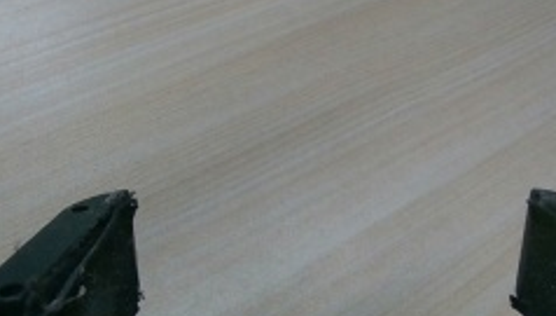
I want to know how far pixel (117, 22) is from pixel (512, 47).
[1] 314 millimeters [2] 76 millimeters [3] 155 millimeters

3

Find the real distance, not the image one, between pixel (552, 244) and pixel (503, 265).
[1] 135 millimeters [2] 278 millimeters [3] 66 millimeters [4] 32 millimeters

3

Please tell me the depth of pixel (503, 265) as seen from the camera.
[1] 142 millimeters [2] 93 millimeters [3] 61 millimeters

1

Could you check if pixel (150, 69) is closer to the camera than 420 millimeters?
[1] No [2] Yes

2

What's the camera depth reading for pixel (117, 22)?
[1] 372 millimeters [2] 189 millimeters

2

What's the length of the vector from pixel (388, 26) to pixel (150, 69)?
[1] 52 millimeters [2] 95 millimeters

2

As seen in the photo, which lies farther from the camera: pixel (552, 244) or pixel (33, 73)?
[1] pixel (33, 73) [2] pixel (552, 244)

1

Pixel (512, 47) is less than 480 millimeters from camera, true?
[1] No [2] Yes

2

